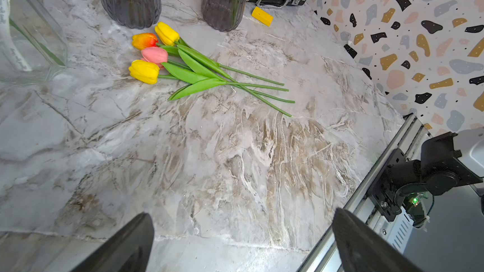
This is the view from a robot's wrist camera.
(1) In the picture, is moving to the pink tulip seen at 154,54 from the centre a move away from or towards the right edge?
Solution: away from
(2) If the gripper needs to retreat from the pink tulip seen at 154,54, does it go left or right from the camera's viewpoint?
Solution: right
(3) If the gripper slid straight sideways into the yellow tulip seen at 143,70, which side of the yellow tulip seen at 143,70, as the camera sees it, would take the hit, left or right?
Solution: right
